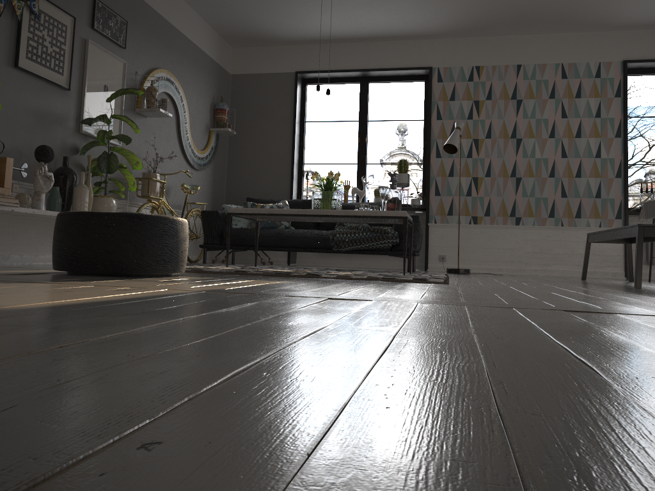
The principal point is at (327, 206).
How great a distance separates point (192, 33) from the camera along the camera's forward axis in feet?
22.1

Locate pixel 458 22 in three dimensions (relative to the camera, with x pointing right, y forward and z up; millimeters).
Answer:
(1583, 6815, 2219)

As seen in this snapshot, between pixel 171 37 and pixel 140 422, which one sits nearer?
pixel 140 422

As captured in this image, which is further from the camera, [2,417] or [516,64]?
[516,64]

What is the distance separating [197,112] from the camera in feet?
22.7

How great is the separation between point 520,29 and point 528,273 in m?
2.99

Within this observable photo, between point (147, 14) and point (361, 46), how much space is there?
2.92 meters

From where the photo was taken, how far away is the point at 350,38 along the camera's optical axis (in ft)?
24.4

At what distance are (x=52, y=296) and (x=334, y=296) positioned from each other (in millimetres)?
941

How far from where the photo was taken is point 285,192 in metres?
7.59

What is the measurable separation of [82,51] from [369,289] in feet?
11.5

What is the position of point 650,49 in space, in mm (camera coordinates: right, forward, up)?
(3884, 6799, 1891)

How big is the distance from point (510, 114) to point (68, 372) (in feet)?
23.0

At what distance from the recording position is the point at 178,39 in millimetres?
6376

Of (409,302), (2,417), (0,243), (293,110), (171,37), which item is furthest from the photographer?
(293,110)

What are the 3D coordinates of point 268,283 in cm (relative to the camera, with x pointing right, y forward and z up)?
(-30, 285, -39)

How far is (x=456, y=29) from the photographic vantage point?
701cm

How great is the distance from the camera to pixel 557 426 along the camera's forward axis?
55 centimetres

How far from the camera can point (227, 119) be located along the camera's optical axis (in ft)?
24.1

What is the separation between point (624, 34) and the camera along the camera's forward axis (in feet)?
22.6

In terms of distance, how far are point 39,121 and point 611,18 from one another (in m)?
6.12

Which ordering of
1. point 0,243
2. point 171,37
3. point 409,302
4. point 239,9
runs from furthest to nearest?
1. point 239,9
2. point 171,37
3. point 0,243
4. point 409,302

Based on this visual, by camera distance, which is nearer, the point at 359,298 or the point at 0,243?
the point at 359,298
